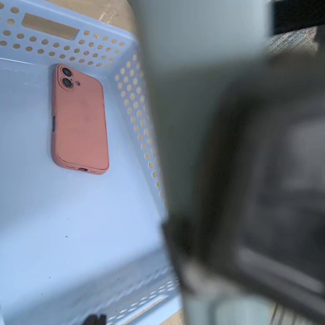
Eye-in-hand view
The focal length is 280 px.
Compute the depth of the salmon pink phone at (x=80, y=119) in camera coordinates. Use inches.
Somewhere near 14.3 inches.

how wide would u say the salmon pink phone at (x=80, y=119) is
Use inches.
2.9 inches, roughly.

